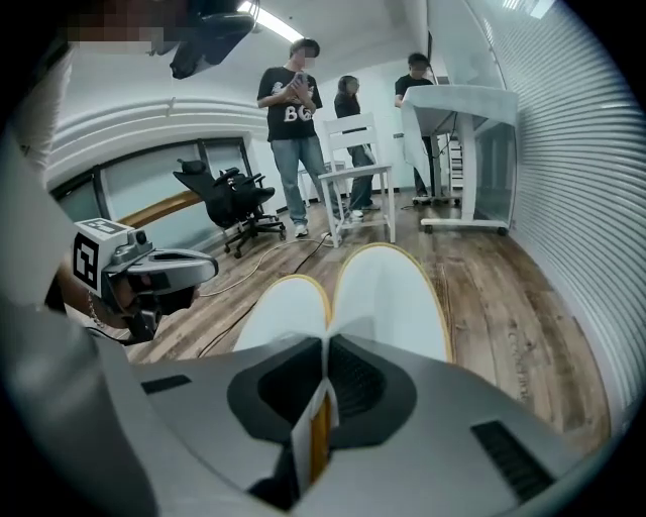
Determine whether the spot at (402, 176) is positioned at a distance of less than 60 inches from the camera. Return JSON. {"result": false}
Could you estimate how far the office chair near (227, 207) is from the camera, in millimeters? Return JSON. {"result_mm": 1024}
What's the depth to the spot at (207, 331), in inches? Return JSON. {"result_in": 19.1}
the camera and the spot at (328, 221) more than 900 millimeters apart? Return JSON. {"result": true}
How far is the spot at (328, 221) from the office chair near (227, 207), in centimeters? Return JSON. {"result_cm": 93.2}
